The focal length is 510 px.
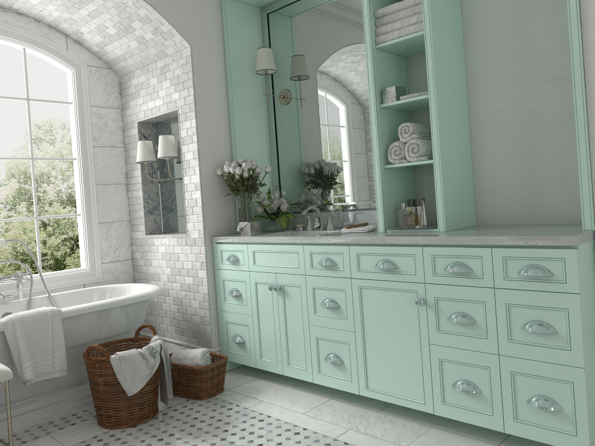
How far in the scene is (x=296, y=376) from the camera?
3.73 meters

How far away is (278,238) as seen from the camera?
3.78 metres

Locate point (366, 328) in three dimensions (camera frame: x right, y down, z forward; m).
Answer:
(0.44, 0.81, 3.28)

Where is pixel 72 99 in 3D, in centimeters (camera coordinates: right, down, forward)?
(-209, -95, 479)

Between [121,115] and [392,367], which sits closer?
[392,367]

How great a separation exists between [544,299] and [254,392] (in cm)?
221

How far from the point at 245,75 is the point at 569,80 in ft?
8.68

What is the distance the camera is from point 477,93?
344 centimetres

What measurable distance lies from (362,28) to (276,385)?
2847mm

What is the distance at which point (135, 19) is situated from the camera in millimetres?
4243

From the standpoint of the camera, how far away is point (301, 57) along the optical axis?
4.51 m

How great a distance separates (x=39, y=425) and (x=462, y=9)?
4.01 meters

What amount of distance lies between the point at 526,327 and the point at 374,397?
3.72ft

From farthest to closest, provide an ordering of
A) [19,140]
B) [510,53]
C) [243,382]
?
[19,140], [243,382], [510,53]

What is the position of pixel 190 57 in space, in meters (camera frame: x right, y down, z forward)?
(-0.89, -1.20, 4.28)

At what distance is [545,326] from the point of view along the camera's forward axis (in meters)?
2.51

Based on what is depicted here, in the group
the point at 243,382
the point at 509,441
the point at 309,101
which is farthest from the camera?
the point at 309,101

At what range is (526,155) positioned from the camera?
324 centimetres

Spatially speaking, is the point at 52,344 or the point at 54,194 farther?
the point at 54,194

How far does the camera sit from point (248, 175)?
4.28 metres

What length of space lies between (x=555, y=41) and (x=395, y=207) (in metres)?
1.41

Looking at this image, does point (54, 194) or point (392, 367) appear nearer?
point (392, 367)

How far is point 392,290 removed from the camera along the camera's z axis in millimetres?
3133
